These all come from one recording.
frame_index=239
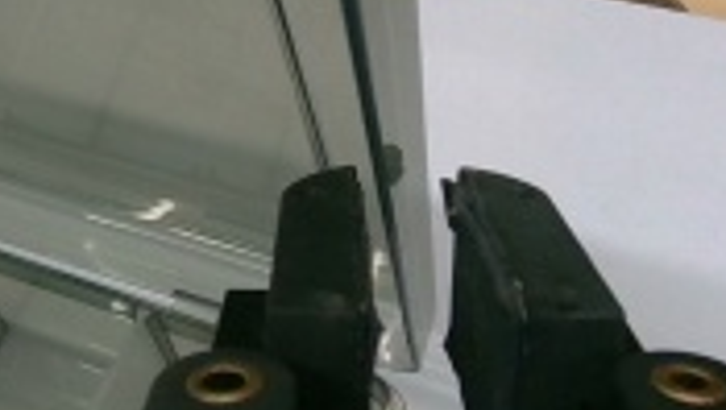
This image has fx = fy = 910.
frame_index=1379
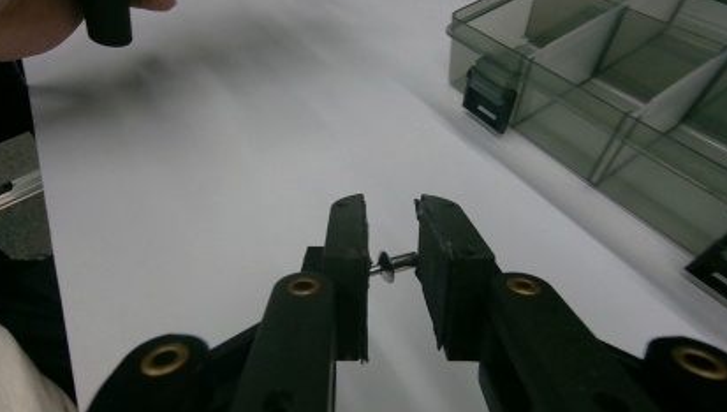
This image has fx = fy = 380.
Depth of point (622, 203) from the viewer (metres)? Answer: 0.162
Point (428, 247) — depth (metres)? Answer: 0.091
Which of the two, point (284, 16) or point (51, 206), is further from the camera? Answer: point (284, 16)
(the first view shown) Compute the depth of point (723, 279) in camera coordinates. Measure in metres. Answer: 0.214
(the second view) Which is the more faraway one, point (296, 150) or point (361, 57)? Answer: point (361, 57)
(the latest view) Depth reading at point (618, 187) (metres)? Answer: 0.158
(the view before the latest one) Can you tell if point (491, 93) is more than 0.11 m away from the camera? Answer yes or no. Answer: yes
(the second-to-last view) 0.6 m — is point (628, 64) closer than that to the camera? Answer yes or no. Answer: yes
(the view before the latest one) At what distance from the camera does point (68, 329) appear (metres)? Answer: 0.209
